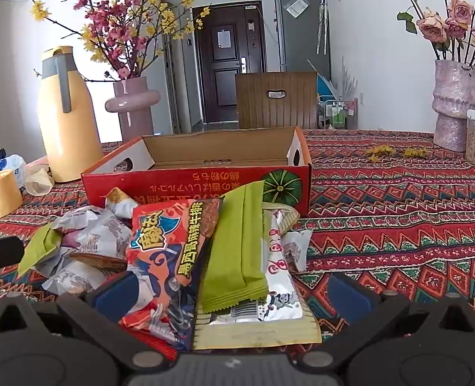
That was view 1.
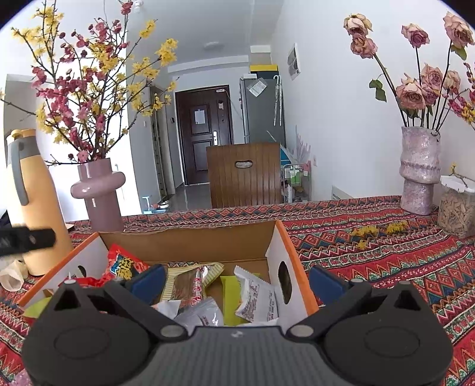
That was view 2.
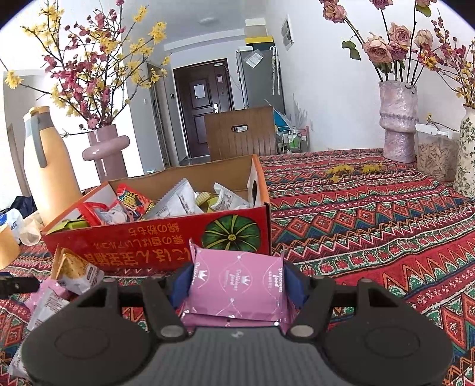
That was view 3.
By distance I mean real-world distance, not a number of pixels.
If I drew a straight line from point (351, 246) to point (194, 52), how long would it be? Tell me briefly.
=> It's about 190.8 in.
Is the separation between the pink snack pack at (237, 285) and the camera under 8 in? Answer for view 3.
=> Yes
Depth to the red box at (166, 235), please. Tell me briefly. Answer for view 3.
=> Roughly 8.4 in from the viewpoint.
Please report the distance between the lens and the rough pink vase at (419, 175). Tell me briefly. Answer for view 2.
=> 16.9 in or so.
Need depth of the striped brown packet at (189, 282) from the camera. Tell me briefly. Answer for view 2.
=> The depth is 10.7 in.
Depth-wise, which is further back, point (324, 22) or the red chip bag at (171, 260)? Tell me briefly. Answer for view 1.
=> Point (324, 22) lies farther out.
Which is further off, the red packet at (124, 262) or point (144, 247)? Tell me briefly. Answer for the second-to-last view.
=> Point (144, 247) is the more distant one.
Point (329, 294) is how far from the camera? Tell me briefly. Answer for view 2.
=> Its depth is about 3.9 in.
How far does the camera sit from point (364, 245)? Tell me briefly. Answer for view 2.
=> It's about 14.1 in away.
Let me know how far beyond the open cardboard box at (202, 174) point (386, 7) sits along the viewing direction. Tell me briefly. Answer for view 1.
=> by 31.8 in
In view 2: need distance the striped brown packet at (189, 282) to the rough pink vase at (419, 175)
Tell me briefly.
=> Approximately 23.3 in.
